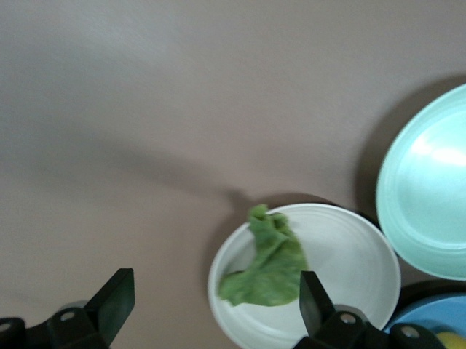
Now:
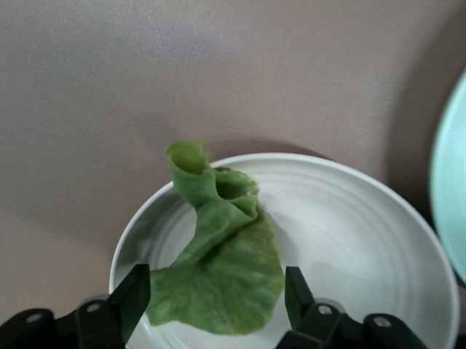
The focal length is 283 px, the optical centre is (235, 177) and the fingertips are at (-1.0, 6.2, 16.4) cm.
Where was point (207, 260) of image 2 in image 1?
[264, 263]
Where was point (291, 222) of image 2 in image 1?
[308, 234]
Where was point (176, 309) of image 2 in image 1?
[245, 295]
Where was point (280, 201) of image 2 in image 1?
[301, 224]
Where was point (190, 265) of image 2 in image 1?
[255, 267]
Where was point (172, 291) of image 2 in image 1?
[244, 284]
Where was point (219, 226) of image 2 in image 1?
[272, 244]
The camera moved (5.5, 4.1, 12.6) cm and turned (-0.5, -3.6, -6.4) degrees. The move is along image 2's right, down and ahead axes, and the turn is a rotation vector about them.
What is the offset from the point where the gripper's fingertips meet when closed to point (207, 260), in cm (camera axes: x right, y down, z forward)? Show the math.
In image 1: (264, 263)
Lens distortion: small
With the camera's turn undone = (264, 263) rotated by (0.5, 3.6, 6.4) degrees = (272, 265)
Shift in x = 272 - 207 = 65 px
Pixels from centre = 272 - 235 = 37 px
Depth = (focal length * move right - pixels from centre * move ahead) / shift = (283 * 5.5 - 37 * 12.6) / 65 = (1556.5 - 466.2) / 65 = 1090.3 / 65 = 16.8 cm
Right of the camera = (x - centre x) * depth / focal length = (207 - 235) * 16.8 / 283 = -1.7 cm
Down from the camera = (y - centre y) * depth / focal length = (260 - 177) * 16.8 / 283 = 4.9 cm
From the fingertips = (right, down, depth) - fingertips = (-1.7, 4.9, 16.8) - (-1.0, 6.2, 16.4) = (-0.7, -1.3, 0.4) cm
Between the fingers? maybe
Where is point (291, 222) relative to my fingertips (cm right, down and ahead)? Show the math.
In image 1: (308, 234)
Lens distortion: small
With the camera's turn undone = (308, 234) rotated by (0.5, 3.6, 6.4) degrees = (320, 241)
Shift in x = 320 - 291 = 29 px
Pixels from centre = 320 - 235 = 85 px
Depth = (focal length * move right - pixels from centre * move ahead) / shift = (283 * 5.5 - 85 * 12.6) / 29 = (1556.5 - 1071) / 29 = 485.5 / 29 = 16.7 cm
Right of the camera = (x - centre x) * depth / focal length = (291 - 235) * 16.7 / 283 = 3.3 cm
Down from the camera = (y - centre y) * depth / focal length = (222 - 177) * 16.7 / 283 = 2.7 cm
From the fingertips = (right, down, depth) - fingertips = (3.3, 2.7, 16.7) - (-1.0, 6.2, 16.4) = (4.3, -3.5, 0.3) cm
Between the fingers? no
